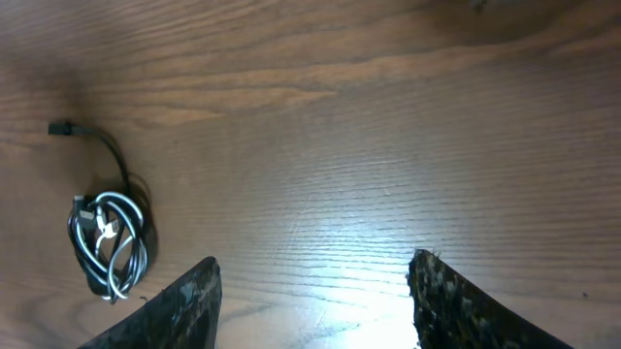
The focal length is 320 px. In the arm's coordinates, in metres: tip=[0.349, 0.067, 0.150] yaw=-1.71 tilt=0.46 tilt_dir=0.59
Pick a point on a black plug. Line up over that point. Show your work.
Black plug: pixel (60, 127)
Going straight down, the gripper lands at: (373, 200)
Offset right in the image ~ -0.338 m
Offset up in the image ~ 0.062 m
Image right, in the arm's axes = (cos(yaw), sin(yaw)) = (cos(-1.71), sin(-1.71)) = (-0.139, -0.990)
Image up, in the arm's axes = (-sin(yaw), cos(yaw)) = (0.990, -0.139)
Move = offset right * image right + offset up * image up = -0.338 * (-0.139, -0.990) + 0.062 * (0.990, -0.139) = (0.108, 0.326) m
New position = tip + move = (0.349, 0.067) + (0.108, 0.326) = (0.457, 0.393) m
Distance to move = sqrt(0.108**2 + 0.326**2) = 0.343 m
Lined up before moving (within 0.02 m)? 0.343 >= 0.02, so no
